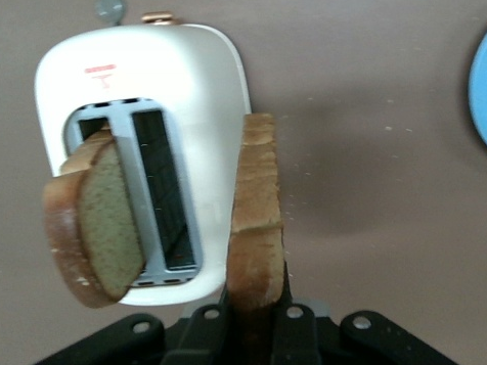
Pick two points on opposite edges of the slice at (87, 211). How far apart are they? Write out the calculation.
Physical size: about 10.1 cm
Edge pixels: (73, 155), (110, 303)
Apparent size = sqrt((110 - 73)^2 + (303 - 155)^2) = 153 px
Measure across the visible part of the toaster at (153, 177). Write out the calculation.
Physical size: about 21.5 cm
Edge pixels: (131, 26), (173, 303)
Apparent size = sqrt((173 - 131)^2 + (303 - 26)^2) = 280 px
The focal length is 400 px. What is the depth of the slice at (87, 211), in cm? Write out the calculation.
Distance from the camera = focal length * physical size / apparent size = 400 * 10.1 / 153 = 26.4 cm
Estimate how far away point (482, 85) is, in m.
0.404
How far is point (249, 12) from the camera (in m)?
0.417
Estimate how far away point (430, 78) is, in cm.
42.2
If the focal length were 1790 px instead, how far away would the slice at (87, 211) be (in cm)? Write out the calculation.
Distance from the camera = focal length * physical size / apparent size = 1790 * 10.1 / 153 = 118.2 cm
